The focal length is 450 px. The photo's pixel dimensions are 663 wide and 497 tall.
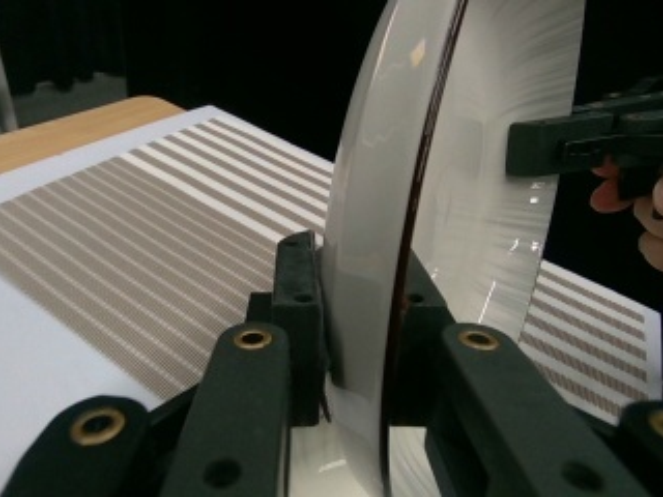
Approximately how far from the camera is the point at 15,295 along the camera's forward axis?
260mm

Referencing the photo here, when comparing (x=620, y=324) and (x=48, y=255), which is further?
(x=620, y=324)

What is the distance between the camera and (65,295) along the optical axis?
0.268m

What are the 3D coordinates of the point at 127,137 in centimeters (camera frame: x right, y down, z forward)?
(-20.0, -10.9, 42.5)

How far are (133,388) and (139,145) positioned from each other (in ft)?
0.865

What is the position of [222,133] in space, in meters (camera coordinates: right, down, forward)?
(-0.116, -0.122, 0.471)

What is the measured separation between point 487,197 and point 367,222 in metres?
0.153

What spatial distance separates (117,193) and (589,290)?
0.401 m

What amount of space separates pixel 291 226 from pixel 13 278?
20.1cm

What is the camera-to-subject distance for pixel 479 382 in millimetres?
64

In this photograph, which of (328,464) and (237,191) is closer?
(328,464)

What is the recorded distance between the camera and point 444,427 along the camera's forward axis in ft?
0.244

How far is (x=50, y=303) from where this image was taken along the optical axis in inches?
10.29

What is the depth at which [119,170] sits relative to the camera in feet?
1.241

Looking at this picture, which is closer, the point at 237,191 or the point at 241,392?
the point at 241,392

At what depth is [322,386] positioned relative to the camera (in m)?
0.081

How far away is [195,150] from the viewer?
432 mm
